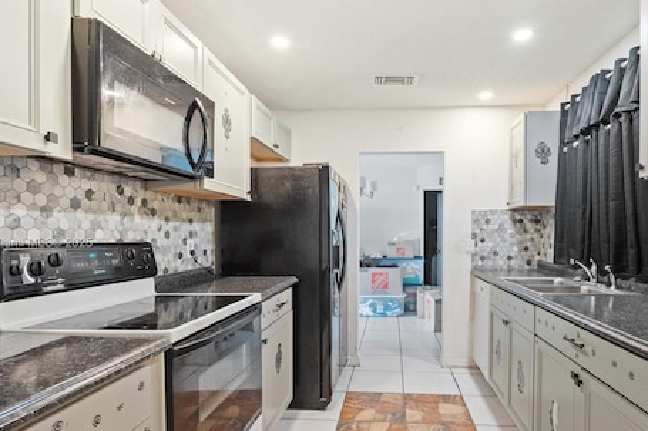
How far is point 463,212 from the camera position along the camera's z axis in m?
3.29

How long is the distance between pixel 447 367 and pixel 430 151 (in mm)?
1973

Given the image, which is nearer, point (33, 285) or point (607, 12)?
point (33, 285)

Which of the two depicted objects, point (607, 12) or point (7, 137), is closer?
point (7, 137)

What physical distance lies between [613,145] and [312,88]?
2142 mm

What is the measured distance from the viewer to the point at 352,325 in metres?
3.41

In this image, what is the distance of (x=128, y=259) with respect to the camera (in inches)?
69.9

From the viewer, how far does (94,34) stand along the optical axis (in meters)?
1.29

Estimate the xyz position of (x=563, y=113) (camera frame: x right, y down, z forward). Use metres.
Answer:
(1.75, -0.74, 2.61)

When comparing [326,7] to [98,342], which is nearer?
[98,342]

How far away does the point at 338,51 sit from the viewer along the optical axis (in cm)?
251

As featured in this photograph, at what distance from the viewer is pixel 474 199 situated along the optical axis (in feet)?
10.8

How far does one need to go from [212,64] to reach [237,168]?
1.88 ft

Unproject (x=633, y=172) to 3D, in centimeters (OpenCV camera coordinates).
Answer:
(154, -21, 173)

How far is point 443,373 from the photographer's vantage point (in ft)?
10.1

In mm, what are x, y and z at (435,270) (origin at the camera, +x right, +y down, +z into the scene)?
(1841, 917, 5916)

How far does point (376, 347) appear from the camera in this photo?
151 inches

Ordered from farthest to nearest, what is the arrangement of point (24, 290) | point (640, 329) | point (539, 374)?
point (539, 374)
point (24, 290)
point (640, 329)

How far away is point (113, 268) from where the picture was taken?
167cm

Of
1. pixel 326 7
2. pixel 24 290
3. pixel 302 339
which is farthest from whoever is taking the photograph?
pixel 302 339

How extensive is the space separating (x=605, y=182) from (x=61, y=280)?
102 inches

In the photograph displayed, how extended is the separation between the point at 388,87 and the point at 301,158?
3.45 ft

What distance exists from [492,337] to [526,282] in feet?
1.54
